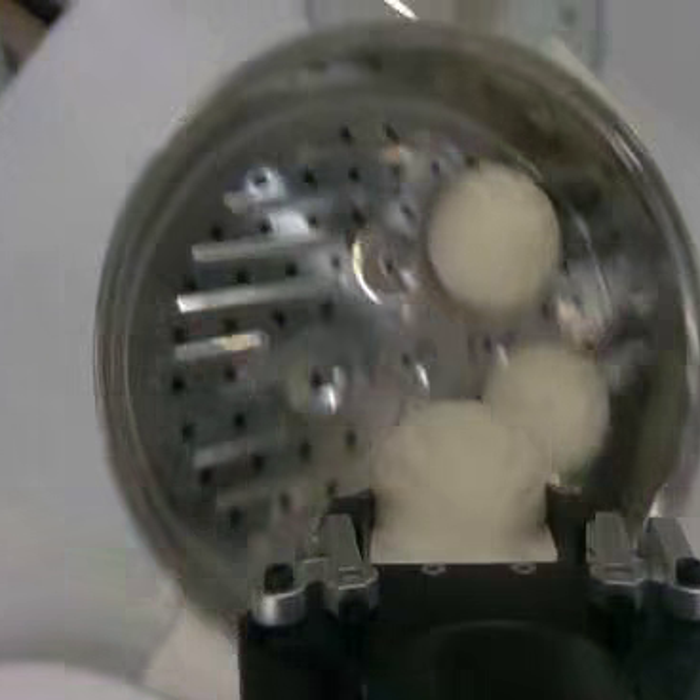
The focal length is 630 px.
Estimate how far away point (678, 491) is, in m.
0.331
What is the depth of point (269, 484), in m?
0.319
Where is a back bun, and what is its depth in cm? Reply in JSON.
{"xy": [550, 404], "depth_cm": 33.3}
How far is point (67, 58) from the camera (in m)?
0.420
